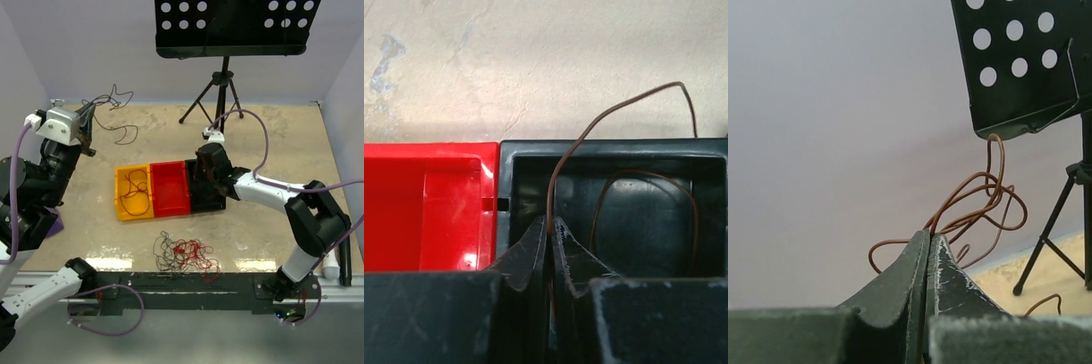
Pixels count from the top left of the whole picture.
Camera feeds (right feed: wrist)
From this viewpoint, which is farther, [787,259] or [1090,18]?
[787,259]

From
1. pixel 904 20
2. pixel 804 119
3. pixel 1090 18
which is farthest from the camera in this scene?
pixel 804 119

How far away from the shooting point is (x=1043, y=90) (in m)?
0.422

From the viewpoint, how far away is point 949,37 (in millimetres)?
626

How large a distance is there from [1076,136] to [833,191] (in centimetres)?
54.4

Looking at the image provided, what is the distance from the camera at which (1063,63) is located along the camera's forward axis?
16.40 inches

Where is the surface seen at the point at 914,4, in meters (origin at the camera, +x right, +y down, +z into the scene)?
(0.008, -0.303, 0.594)

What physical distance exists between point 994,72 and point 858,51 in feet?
0.973

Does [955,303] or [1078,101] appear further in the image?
[1078,101]

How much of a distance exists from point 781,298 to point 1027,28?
723mm

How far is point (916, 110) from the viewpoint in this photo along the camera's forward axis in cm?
67.3

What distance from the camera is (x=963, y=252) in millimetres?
808

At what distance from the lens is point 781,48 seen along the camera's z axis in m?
0.592

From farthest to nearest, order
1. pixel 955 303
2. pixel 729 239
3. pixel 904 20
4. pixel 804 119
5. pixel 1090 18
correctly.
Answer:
1. pixel 729 239
2. pixel 804 119
3. pixel 904 20
4. pixel 1090 18
5. pixel 955 303

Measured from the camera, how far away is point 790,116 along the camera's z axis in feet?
2.096

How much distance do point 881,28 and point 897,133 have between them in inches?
7.49

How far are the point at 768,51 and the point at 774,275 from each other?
1.477 ft

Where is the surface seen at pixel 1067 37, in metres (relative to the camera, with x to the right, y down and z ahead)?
(0.193, -0.178, 0.406)

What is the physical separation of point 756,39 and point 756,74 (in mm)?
54

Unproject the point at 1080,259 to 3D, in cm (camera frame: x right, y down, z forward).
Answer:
(39.2, 17.9, 76.0)

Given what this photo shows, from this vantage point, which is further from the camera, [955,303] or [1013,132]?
[1013,132]

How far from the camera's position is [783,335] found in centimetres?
3.4

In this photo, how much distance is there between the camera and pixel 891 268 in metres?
0.103
